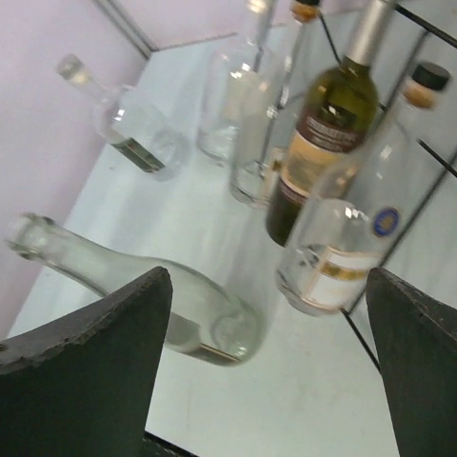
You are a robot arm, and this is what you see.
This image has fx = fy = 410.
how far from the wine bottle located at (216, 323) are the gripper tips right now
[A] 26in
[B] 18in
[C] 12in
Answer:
[C] 12in
